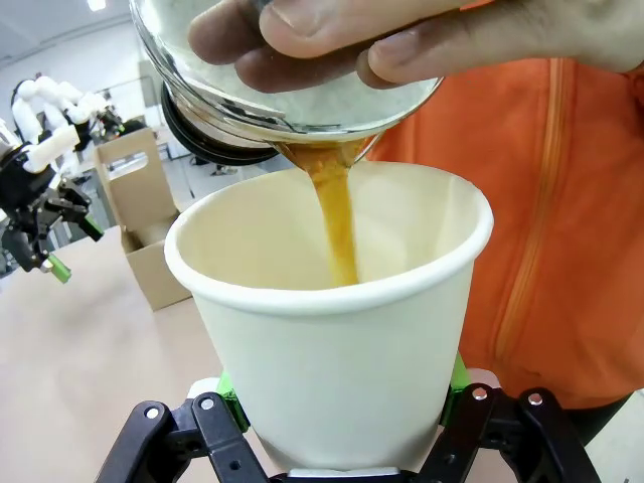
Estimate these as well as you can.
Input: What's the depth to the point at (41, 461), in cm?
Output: About 24.2 cm.
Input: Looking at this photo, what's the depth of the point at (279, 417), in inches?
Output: About 3.3 in.
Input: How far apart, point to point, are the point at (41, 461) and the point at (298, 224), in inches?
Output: About 14.5 in.
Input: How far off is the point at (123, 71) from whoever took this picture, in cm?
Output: About 476.1 cm.
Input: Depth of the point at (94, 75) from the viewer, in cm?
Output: About 453.5 cm.
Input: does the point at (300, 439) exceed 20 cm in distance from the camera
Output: No.
